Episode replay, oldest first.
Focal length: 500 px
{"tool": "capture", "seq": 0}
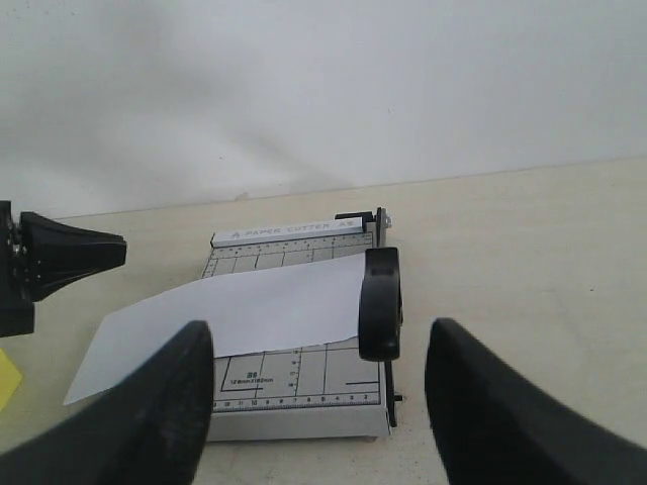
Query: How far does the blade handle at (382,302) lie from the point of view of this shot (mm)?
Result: 224 millimetres
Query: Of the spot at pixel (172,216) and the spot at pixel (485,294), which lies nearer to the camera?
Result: The spot at pixel (485,294)
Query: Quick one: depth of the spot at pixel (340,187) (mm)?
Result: 664 millimetres
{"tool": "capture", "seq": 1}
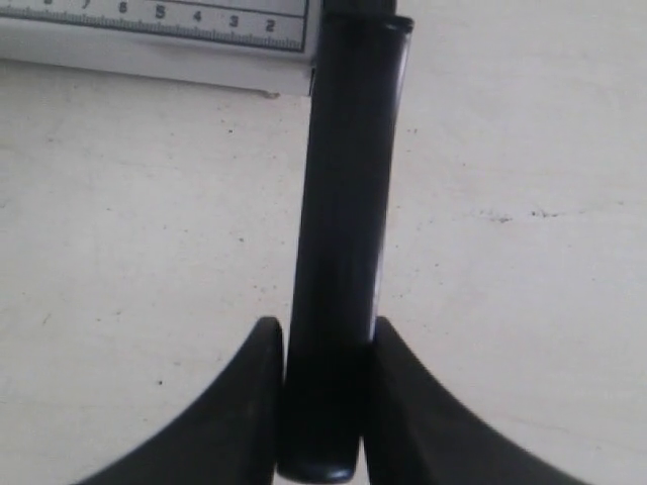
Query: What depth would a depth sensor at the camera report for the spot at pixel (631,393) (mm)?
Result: 175 millimetres
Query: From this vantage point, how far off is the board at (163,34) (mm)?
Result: 146 millimetres
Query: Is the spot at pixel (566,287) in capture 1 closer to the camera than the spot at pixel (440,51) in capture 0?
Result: Yes
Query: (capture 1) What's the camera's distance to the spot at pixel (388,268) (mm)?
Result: 174 millimetres
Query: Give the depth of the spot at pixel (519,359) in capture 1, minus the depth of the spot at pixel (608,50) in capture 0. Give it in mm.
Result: -361 millimetres
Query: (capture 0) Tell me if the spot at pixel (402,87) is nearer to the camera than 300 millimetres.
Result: No
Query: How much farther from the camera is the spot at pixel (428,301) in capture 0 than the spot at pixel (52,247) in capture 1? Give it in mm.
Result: 293 millimetres
